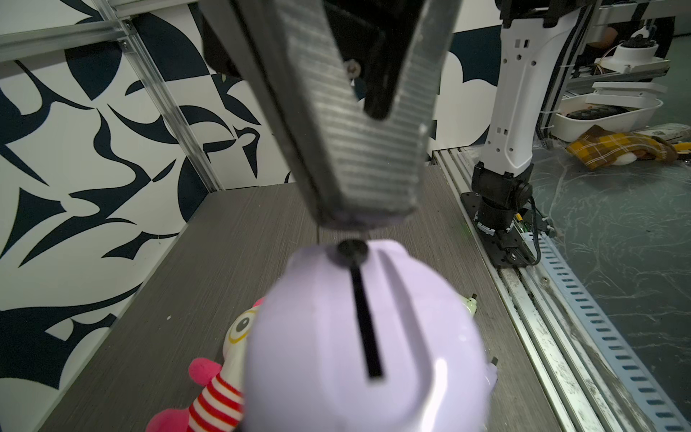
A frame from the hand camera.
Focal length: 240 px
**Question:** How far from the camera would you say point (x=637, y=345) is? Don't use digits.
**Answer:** Three hundred twenty-four millimetres

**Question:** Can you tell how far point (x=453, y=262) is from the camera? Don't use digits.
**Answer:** Four hundred fifty-eight millimetres

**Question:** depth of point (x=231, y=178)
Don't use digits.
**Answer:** Eight hundred twenty-two millimetres

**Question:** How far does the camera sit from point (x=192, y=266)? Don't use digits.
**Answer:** Five hundred fifty millimetres

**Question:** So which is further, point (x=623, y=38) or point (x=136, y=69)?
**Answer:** Point (x=623, y=38)

